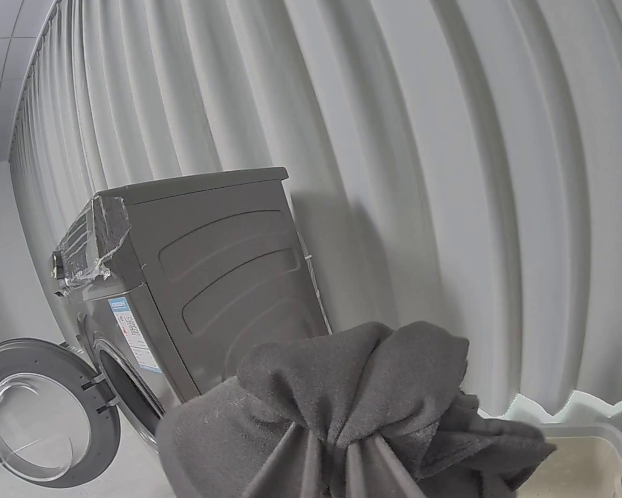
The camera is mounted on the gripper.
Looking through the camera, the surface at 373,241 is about 0.709 metres away.
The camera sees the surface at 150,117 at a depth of 0.984 metres.
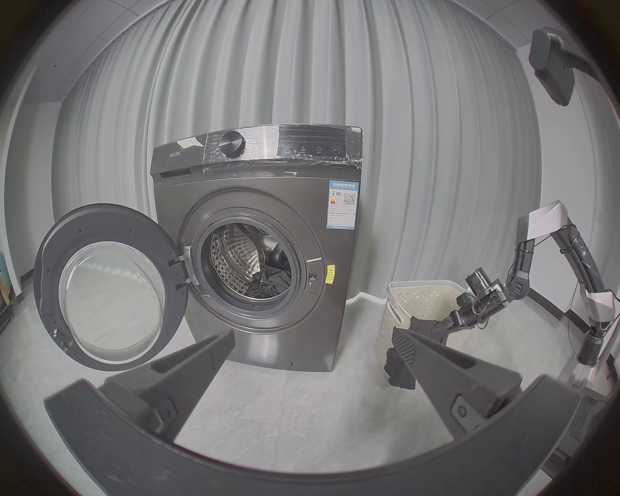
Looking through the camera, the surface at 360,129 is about 0.323 metres away.
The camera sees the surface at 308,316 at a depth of 0.488 metres.
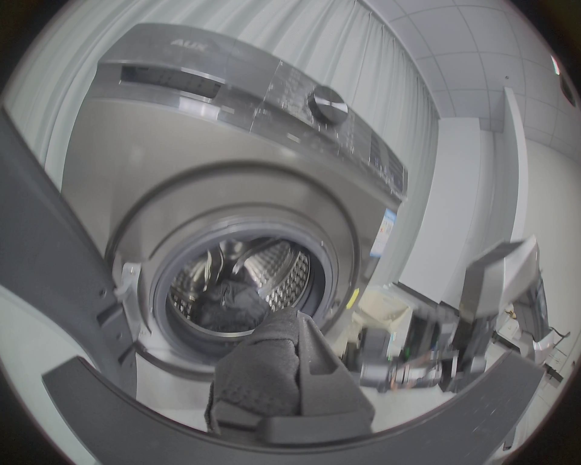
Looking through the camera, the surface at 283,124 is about 0.165 metres away.
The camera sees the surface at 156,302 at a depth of 0.160 metres.
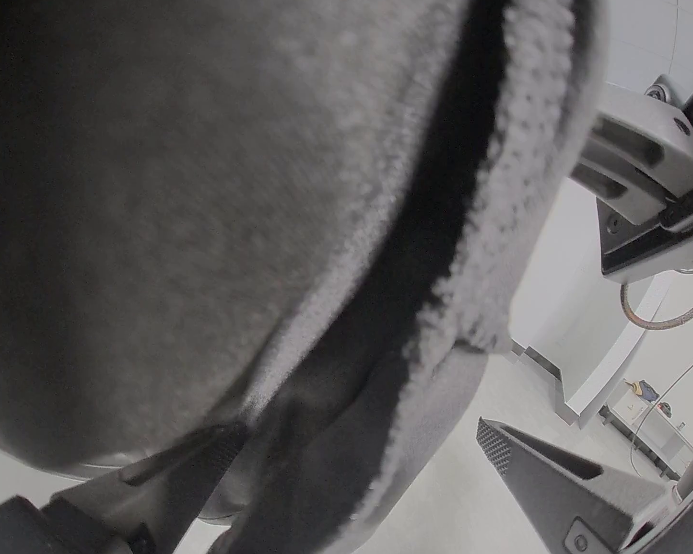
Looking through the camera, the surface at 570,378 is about 1.305 metres away.
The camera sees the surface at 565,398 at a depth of 1.161 metres.
